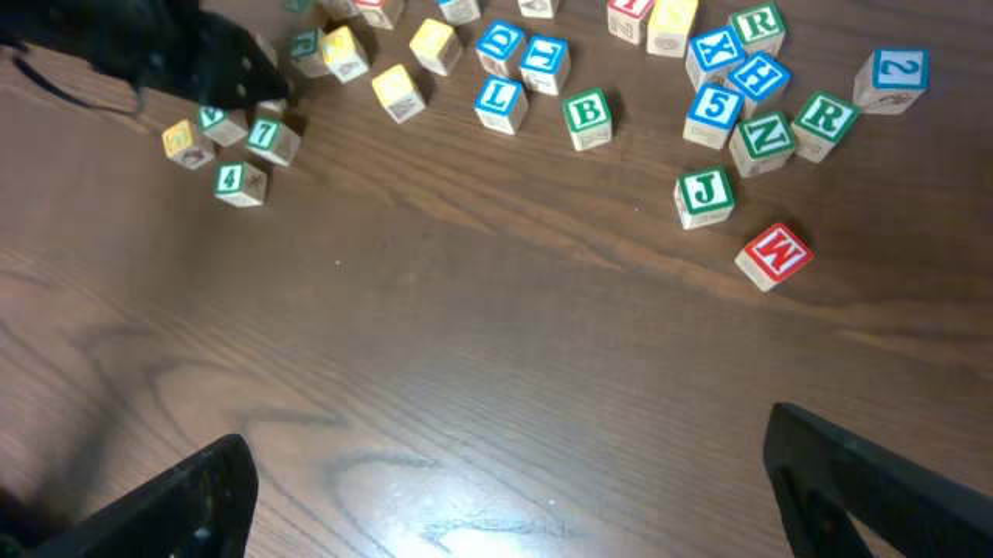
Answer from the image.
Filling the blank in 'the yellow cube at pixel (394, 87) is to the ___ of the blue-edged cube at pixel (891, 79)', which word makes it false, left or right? Right
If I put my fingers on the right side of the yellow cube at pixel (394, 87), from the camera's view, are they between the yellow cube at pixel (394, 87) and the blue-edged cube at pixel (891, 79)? Yes
